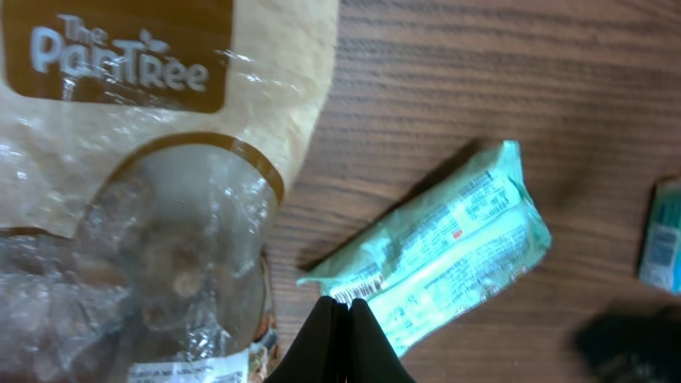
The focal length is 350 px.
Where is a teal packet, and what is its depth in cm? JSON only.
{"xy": [661, 264], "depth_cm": 23.0}
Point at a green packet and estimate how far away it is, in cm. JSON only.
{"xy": [450, 248], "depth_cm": 17.1}
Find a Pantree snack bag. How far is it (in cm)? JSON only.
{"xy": [164, 92], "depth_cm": 12.6}
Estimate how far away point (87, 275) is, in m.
0.131
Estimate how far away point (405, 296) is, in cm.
17.4
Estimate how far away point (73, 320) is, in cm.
13.4
